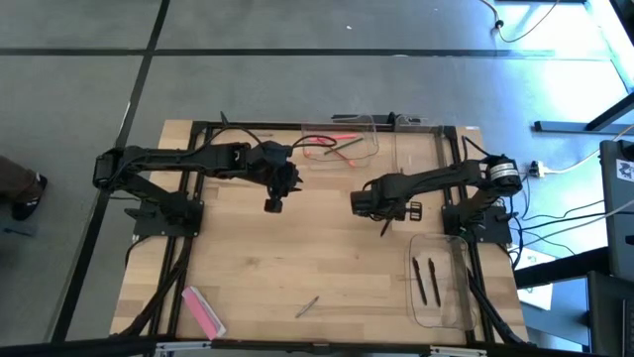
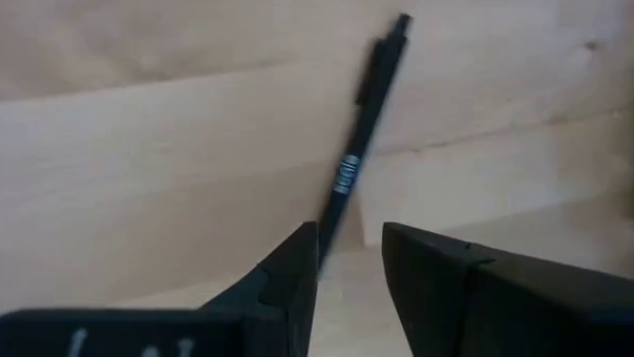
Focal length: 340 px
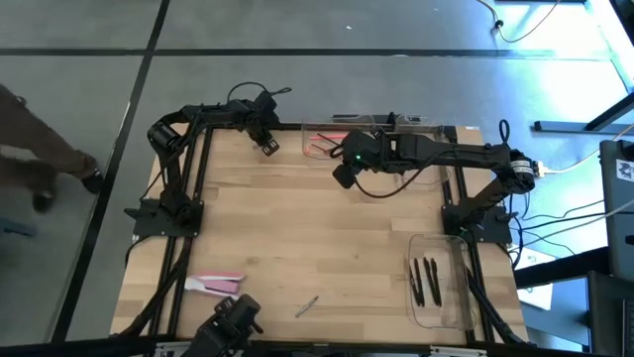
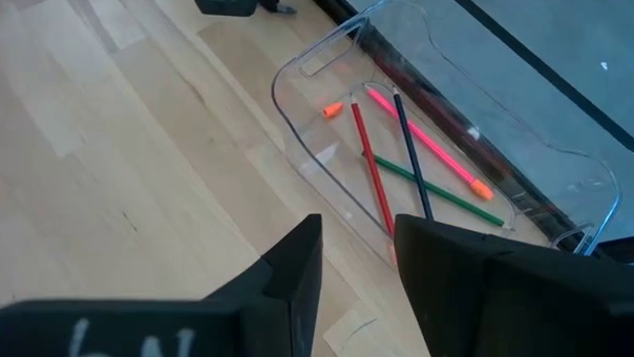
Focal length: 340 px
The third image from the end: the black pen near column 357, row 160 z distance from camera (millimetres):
154
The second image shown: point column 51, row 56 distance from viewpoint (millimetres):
130
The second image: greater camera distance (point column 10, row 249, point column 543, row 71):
point column 543, row 71
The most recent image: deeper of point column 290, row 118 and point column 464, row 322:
point column 290, row 118
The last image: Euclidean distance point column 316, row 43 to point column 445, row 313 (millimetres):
382
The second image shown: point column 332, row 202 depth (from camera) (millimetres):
161
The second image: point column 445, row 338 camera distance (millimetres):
69
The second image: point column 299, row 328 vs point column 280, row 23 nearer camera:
point column 299, row 328
